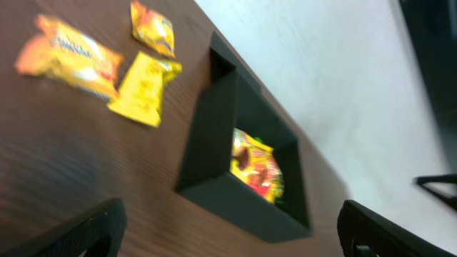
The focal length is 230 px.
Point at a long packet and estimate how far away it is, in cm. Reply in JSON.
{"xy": [61, 54], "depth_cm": 19.7}
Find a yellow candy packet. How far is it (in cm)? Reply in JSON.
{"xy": [151, 72], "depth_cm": 26.6}
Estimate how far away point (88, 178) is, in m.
0.200
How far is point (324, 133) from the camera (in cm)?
86.2
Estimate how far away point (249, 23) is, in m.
0.584
